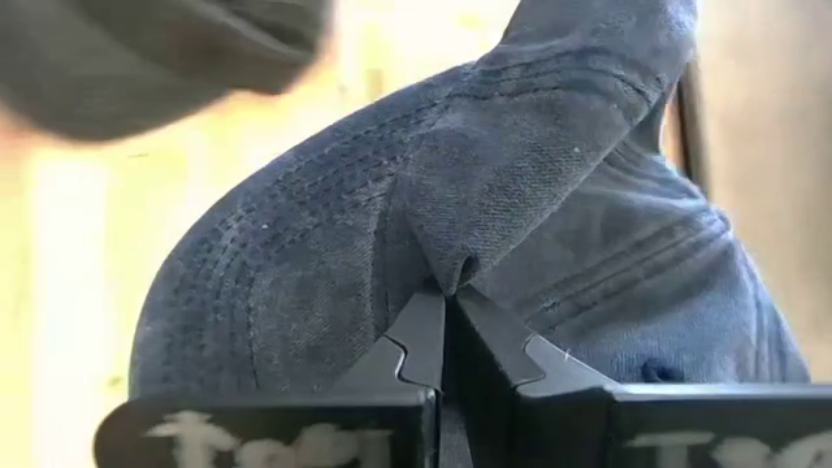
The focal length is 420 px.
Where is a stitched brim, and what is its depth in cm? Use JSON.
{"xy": [94, 95], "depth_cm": 25.4}
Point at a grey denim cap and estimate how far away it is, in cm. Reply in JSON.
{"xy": [117, 65], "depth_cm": 25.4}
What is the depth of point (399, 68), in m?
0.354
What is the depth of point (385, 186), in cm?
11.8
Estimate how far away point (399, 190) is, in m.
0.115
